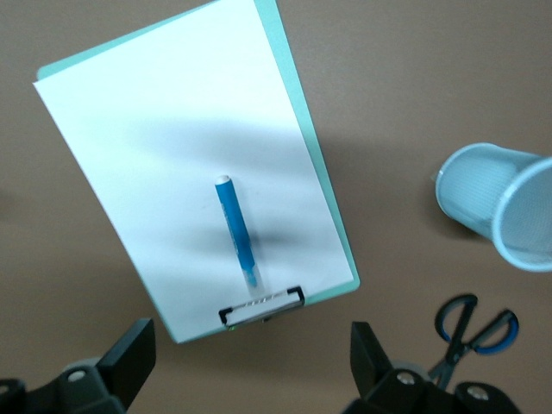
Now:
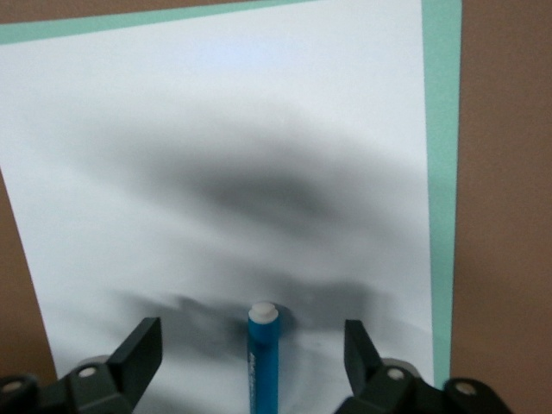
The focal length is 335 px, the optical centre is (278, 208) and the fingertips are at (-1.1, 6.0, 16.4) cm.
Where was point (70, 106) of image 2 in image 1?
[87, 105]
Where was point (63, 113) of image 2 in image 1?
[85, 109]
